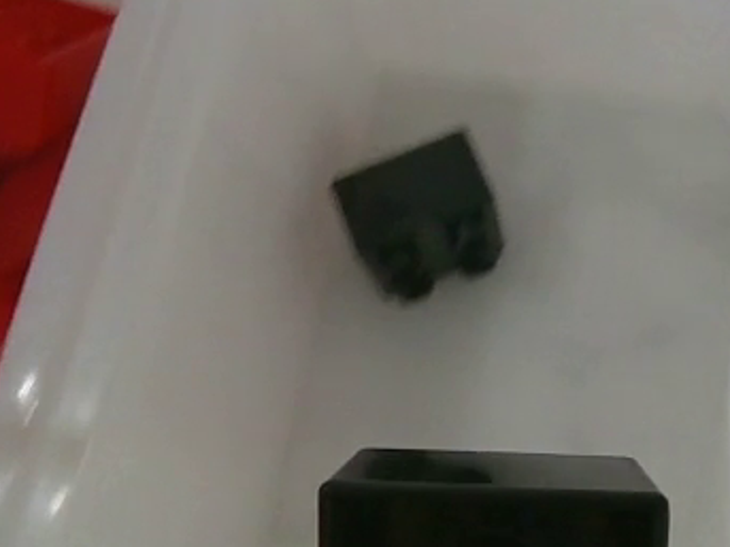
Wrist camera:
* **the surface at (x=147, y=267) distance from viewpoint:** 13.7 centimetres
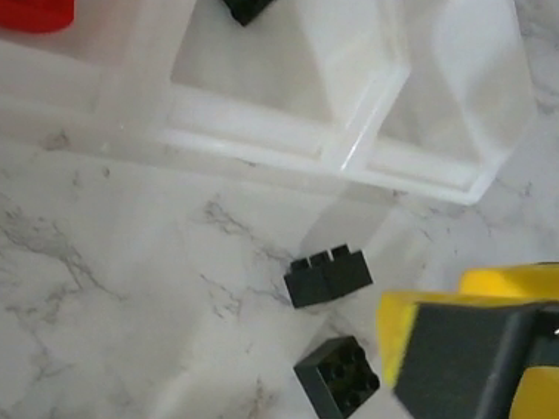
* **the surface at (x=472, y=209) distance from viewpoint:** 43.4 centimetres
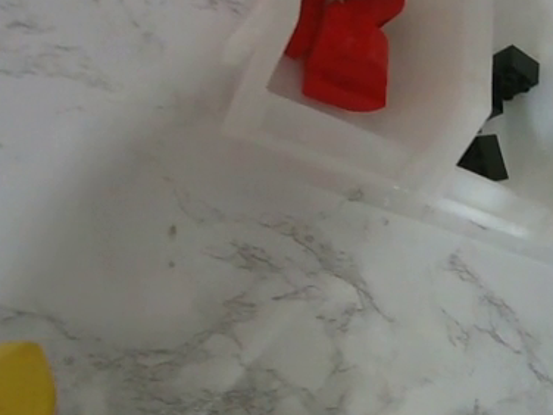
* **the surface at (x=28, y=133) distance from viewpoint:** 27.2 centimetres
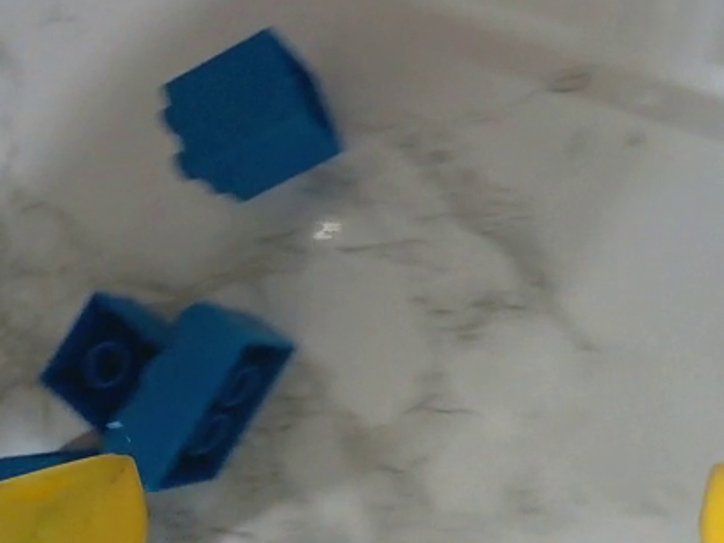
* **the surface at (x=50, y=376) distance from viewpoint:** 21.7 centimetres
